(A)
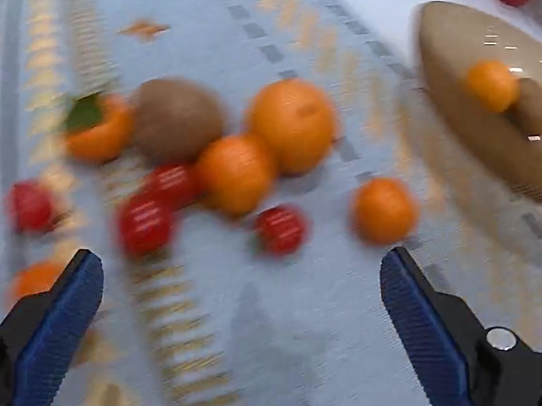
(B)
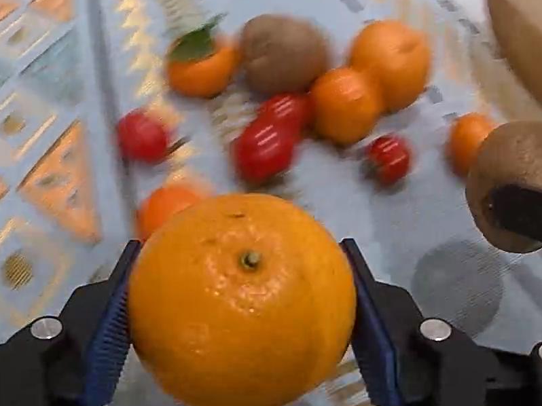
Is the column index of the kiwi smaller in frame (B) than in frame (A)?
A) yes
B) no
B) no
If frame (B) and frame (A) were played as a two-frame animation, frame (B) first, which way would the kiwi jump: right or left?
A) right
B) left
B) left
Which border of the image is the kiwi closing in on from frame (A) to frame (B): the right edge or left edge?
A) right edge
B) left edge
A) right edge
